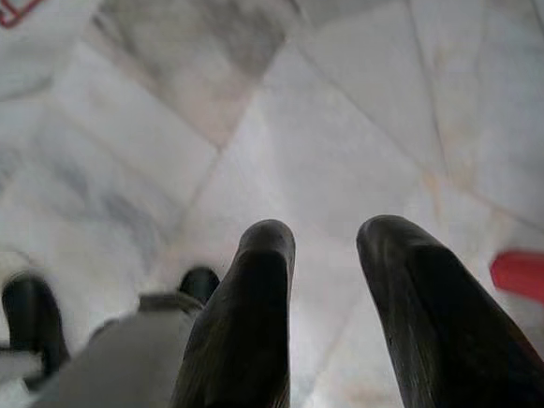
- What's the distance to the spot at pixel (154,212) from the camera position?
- 63.4 centimeters
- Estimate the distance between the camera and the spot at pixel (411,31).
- 69.8 centimeters
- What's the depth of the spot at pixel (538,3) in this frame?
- 72.5 centimeters
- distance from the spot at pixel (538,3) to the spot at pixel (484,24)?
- 11.9 centimeters
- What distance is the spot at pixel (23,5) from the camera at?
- 65.0 centimeters
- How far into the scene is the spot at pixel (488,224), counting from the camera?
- 67.5 centimeters
